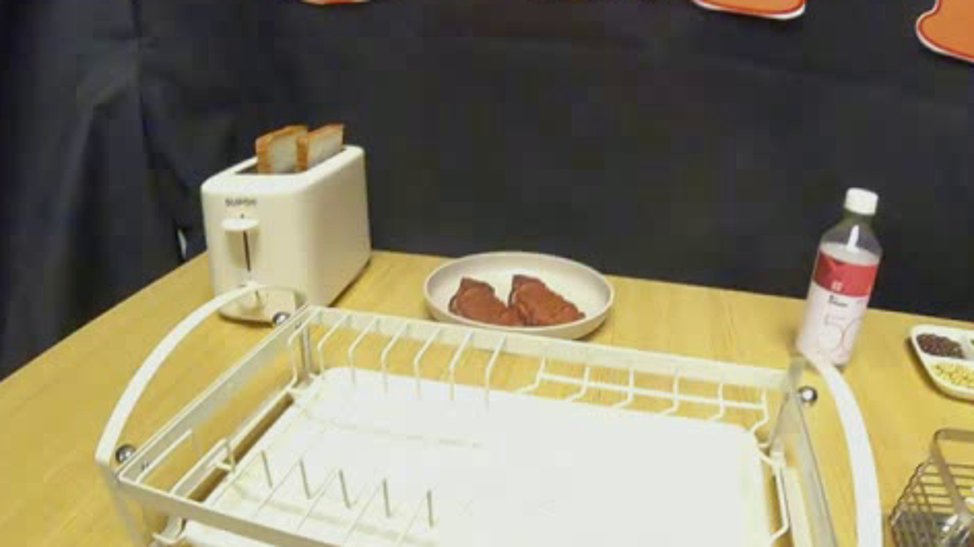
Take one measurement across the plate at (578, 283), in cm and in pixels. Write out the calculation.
Physical size ≈ 19.3 cm
Edges: (428, 282), (612, 303)
Size in the image = √((612 − 428)² + (303 − 282)²) = 185 px
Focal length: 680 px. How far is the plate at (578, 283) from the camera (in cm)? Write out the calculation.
Distance from the camera = focal length × physical size ÷ size in the image = 680 × 19.3 ÷ 185 = 70.9 cm
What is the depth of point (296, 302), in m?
0.61
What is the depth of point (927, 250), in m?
0.73
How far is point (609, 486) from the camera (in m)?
0.42
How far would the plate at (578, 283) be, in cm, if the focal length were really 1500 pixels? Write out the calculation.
Distance from the camera = focal length × physical size ÷ size in the image = 1500 × 19.3 ÷ 185 = 156.5 cm
